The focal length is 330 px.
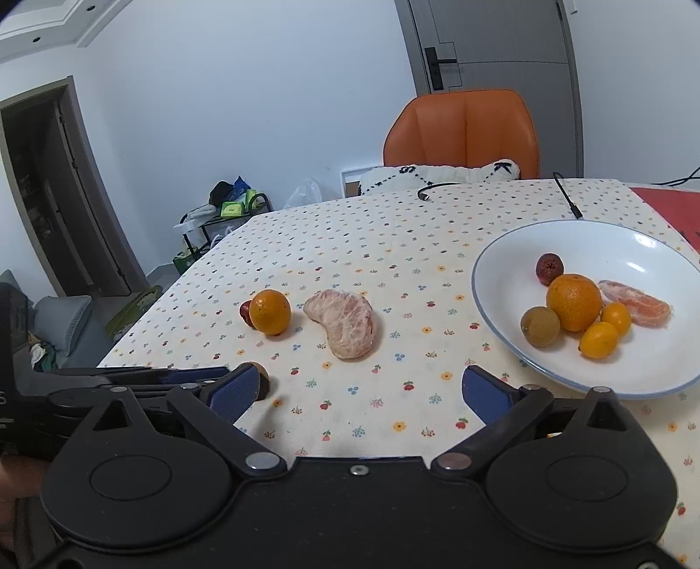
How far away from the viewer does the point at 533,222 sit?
1.160 ft

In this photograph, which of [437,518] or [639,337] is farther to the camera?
[639,337]

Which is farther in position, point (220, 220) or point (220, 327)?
point (220, 220)

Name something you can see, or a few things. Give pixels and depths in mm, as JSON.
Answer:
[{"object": "low rack", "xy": [219, 219], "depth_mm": 1854}, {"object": "grey door", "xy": [490, 66], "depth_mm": 1263}]

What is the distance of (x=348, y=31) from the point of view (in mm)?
1312

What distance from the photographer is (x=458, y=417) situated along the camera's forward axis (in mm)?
180

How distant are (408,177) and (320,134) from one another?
1.044 m

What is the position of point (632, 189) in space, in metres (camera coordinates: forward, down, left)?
(0.394, -0.170, -0.466)

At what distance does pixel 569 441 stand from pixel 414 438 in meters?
0.132

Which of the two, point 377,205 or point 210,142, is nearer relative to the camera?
point 377,205

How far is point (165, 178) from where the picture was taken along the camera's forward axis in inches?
79.50

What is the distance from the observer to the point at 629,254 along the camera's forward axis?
0.732 ft

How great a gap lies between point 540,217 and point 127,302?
2972 millimetres

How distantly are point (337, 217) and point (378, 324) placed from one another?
0.288m

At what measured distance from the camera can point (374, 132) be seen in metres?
1.621

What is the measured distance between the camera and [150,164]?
1976mm

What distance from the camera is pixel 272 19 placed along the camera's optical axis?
131.1 centimetres

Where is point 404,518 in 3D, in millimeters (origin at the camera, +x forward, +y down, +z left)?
(43, 37, -7)
